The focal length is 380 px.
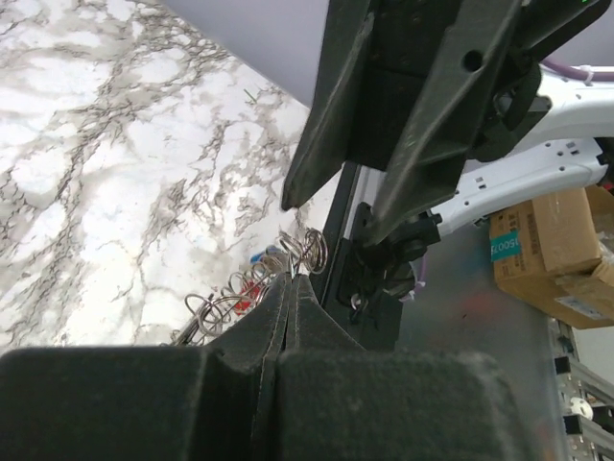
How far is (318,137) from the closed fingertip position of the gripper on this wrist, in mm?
58

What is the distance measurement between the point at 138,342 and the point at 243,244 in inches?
6.84

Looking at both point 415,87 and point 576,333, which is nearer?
point 415,87

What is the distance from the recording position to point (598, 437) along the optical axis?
2.102ft

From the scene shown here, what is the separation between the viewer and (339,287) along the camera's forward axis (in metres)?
0.536

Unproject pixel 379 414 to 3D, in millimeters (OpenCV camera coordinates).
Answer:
(6, 14, 30)

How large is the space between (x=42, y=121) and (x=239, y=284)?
29.6cm

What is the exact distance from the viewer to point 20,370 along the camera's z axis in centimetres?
3.2

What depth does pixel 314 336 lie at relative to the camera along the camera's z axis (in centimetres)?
8.5

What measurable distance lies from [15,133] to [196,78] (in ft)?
0.886

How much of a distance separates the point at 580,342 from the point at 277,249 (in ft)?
2.434

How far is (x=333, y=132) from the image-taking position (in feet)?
0.533

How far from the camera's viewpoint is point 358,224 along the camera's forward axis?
24.34 inches

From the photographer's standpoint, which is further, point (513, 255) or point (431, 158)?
point (513, 255)

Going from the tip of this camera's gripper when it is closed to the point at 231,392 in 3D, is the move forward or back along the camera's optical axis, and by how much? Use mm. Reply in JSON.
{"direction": "back", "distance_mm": 104}

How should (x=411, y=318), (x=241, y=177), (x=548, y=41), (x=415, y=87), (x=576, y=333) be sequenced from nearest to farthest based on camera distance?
(x=415, y=87)
(x=548, y=41)
(x=241, y=177)
(x=411, y=318)
(x=576, y=333)

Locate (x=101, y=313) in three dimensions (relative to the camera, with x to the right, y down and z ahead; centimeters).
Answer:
(-20.7, 7.8, 37.0)

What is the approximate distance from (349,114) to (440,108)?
4.8 cm

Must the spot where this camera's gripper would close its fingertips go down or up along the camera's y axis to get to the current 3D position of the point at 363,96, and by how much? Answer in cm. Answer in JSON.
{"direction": "up", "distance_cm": 8.9}

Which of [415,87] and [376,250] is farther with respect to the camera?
[376,250]

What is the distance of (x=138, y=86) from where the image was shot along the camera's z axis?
0.524 meters

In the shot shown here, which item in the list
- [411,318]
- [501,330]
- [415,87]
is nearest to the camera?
[415,87]

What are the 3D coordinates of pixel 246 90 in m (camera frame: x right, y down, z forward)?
(-0.108, -0.245, 0.638)

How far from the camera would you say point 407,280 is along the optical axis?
2.004ft

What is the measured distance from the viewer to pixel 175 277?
42.6cm

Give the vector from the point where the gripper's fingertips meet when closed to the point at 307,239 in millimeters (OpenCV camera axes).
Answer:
(3, -12, 395)

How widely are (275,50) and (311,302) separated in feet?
2.234
